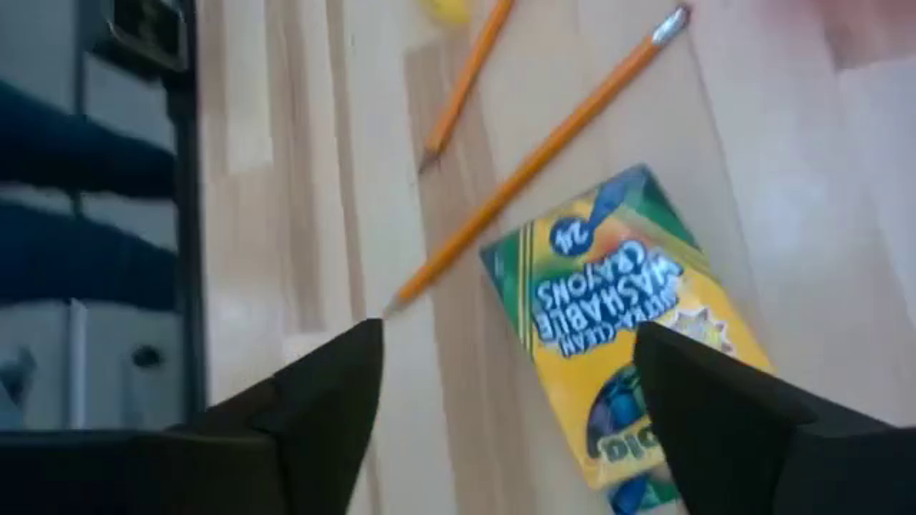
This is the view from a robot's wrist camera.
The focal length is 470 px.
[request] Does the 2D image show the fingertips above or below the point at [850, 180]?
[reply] below
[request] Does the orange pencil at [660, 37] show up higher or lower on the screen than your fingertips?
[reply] higher
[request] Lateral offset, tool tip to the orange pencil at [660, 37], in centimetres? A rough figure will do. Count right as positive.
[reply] 8
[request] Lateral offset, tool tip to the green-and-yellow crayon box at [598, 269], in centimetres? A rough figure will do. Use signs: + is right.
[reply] 4
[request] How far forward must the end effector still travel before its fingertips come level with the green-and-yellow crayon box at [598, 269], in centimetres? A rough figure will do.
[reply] 7
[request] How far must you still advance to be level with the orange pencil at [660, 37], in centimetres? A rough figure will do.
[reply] 13
